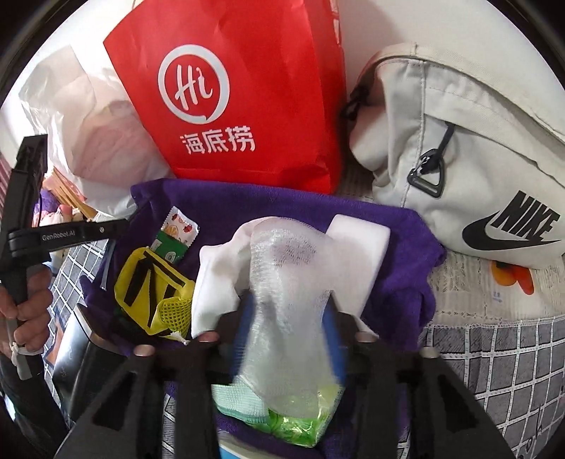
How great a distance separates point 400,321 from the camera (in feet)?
0.428

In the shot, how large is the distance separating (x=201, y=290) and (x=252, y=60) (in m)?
0.168

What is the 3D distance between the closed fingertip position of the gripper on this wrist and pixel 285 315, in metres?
0.013

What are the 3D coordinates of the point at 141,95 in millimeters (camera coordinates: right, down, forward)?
(-162, -161, 160)

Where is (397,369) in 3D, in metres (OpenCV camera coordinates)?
(0.041, 0.048, 0.063)

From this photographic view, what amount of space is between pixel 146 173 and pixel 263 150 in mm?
202

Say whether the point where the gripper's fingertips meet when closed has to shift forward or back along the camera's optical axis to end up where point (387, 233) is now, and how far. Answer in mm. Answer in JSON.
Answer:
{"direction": "forward", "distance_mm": 30}

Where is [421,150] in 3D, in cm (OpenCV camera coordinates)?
(11.0, -7.3, 14.1)

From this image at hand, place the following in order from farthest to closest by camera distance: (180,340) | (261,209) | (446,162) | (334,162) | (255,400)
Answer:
(261,209) > (334,162) > (180,340) > (446,162) > (255,400)

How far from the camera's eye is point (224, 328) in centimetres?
8.6

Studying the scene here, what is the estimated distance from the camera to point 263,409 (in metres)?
0.101

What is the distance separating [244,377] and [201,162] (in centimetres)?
22.4

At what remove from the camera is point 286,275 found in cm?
12.5

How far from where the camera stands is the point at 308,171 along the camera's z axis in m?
0.196

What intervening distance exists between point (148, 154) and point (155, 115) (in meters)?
0.093

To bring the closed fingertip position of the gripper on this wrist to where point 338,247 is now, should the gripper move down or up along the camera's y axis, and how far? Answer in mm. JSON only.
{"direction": "up", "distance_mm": 31}

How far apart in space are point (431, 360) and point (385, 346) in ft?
0.067

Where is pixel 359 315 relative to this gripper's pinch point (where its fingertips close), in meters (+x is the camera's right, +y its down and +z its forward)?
(0.047, 0.014, 0.005)

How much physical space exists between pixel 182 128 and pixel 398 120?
8.26 inches

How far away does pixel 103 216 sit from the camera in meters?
0.322

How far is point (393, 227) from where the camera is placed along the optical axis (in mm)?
166

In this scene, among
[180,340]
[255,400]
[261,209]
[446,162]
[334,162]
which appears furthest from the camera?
[261,209]

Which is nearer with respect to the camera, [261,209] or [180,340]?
[180,340]

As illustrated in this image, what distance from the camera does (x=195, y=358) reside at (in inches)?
2.55

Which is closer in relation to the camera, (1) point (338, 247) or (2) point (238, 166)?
(1) point (338, 247)

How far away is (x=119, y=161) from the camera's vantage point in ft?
0.739

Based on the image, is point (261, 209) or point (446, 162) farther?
point (261, 209)
